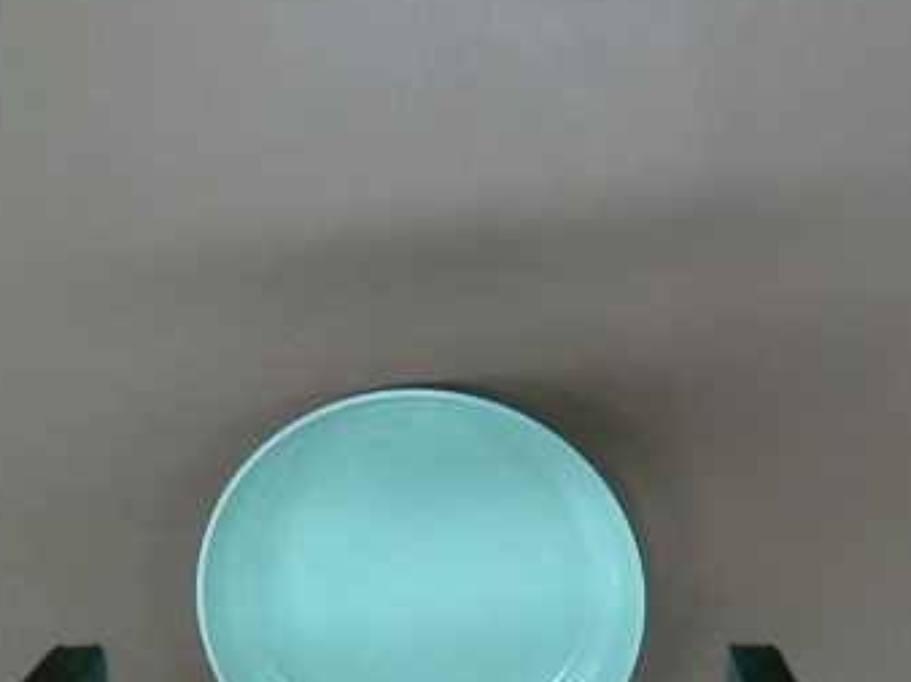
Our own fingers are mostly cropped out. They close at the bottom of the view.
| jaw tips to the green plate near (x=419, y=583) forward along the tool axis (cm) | 30.2 |
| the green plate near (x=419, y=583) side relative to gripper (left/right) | left |
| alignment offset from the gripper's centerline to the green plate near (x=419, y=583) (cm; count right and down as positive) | -2.0, 10.6 |
